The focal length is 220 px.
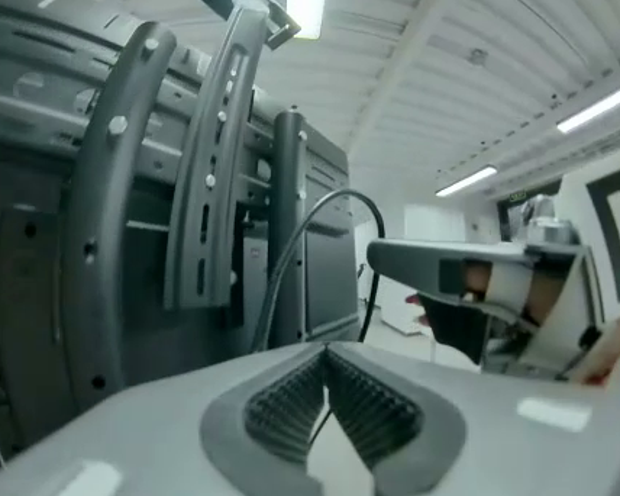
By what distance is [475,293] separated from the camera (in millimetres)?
89

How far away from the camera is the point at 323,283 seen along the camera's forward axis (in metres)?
0.524

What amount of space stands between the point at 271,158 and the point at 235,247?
13.9 cm

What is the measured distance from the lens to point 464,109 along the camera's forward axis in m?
1.654

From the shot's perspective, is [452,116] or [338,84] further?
[452,116]

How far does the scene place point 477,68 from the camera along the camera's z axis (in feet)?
3.805

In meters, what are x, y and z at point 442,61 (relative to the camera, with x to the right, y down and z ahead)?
(1.023, -1.443, 1.193)

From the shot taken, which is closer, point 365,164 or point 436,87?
point 436,87

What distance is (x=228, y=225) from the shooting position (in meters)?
0.244

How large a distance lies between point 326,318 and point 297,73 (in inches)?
74.09

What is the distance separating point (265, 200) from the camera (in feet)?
0.966

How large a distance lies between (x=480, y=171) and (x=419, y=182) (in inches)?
48.01

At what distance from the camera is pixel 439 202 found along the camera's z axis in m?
3.333

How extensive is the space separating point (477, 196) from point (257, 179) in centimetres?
456.7

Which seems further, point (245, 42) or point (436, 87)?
point (436, 87)

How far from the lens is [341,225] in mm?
452

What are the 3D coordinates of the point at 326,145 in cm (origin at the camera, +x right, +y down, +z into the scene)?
(5.0, -31.7, 63.3)
